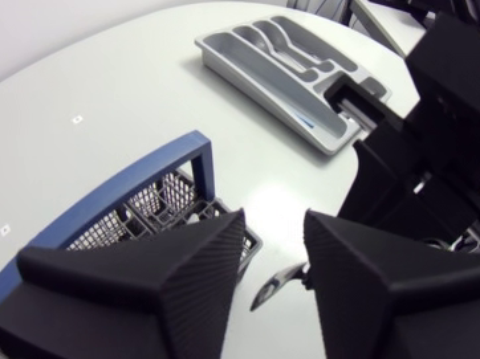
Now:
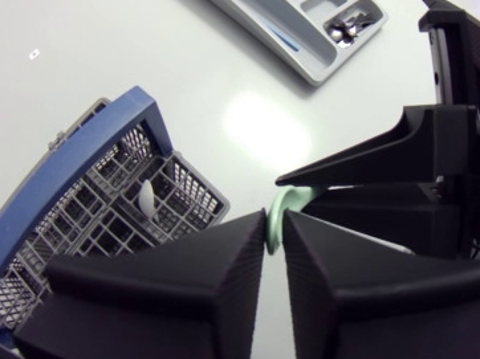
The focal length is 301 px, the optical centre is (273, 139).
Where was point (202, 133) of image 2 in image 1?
[231, 196]
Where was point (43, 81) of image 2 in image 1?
[85, 144]
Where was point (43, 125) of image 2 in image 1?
[84, 181]
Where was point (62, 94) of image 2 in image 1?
[104, 157]
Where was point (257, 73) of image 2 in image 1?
[278, 147]
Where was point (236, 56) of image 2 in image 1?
[259, 133]
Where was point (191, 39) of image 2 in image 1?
[219, 118]
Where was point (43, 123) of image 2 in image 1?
[84, 179]
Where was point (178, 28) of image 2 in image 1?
[207, 109]
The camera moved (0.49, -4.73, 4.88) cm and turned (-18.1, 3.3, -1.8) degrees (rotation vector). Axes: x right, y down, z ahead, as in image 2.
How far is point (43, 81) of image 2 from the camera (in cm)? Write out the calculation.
Match in image 1: (85, 144)
Lens distortion: too large to triangulate
Depth by eye ~ 33.4 cm
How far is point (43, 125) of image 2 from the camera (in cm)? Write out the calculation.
Match in image 1: (84, 181)
Lens distortion: too large to triangulate
Depth by eye ~ 31.3 cm
